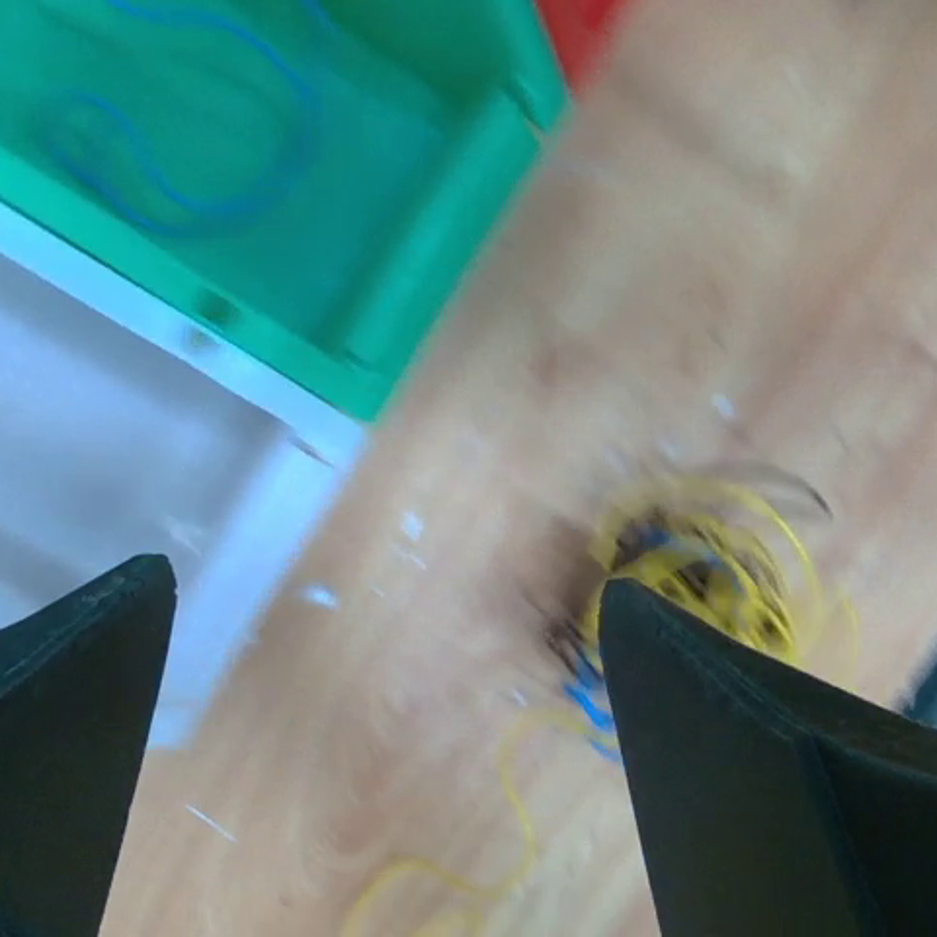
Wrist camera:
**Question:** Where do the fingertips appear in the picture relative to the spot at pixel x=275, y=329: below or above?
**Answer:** The fingertips appear below the spot at pixel x=275, y=329 in the picture.

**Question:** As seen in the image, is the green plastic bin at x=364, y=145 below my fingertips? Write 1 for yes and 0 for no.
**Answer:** 0.

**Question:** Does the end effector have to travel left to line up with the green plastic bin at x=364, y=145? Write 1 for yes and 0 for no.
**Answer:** 1

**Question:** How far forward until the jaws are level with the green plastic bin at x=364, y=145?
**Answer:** 188 mm more.

